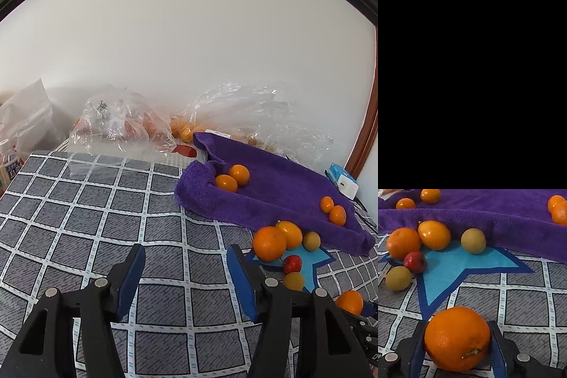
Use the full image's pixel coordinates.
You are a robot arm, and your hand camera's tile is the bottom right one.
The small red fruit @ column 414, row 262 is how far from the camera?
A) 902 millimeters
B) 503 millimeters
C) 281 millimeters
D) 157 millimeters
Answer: D) 157 millimeters
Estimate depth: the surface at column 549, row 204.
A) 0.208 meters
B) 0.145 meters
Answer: A) 0.208 meters
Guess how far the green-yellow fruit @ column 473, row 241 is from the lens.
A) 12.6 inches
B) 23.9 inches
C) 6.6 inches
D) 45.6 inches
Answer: C) 6.6 inches
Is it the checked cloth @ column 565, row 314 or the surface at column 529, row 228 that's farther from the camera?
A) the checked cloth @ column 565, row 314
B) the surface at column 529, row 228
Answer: B) the surface at column 529, row 228
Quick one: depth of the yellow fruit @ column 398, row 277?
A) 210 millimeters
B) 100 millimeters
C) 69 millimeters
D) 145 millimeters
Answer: D) 145 millimeters
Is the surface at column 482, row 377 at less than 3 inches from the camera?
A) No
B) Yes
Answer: A) No
